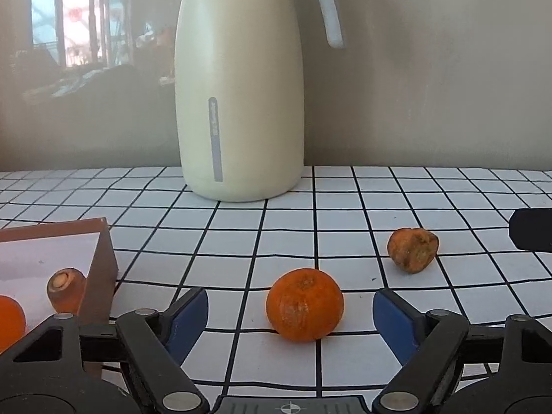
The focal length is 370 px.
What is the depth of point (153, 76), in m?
0.447
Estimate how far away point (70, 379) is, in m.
0.060
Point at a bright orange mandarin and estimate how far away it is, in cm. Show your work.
Pixel: (305, 304)
Edge pixels: (269, 323), (339, 288)
Span in pixels = √((339 - 269)² + (323 - 288)²) = 78 px
True span ≈ 4.3 cm
Distance from the camera = focal length × true span / span in pixels = 370 × 4.3 / 78 = 20.4 cm
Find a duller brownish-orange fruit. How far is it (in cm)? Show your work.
Pixel: (413, 250)
Edge pixels: (403, 271), (419, 228)
Span in pixels = √((419 - 403)² + (271 - 228)²) = 46 px
True span ≈ 3.2 cm
Distance from the camera = focal length × true span / span in pixels = 370 × 3.2 / 46 = 25.7 cm
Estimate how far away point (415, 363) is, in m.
0.073
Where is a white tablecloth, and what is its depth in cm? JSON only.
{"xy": [465, 205], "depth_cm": 35.2}
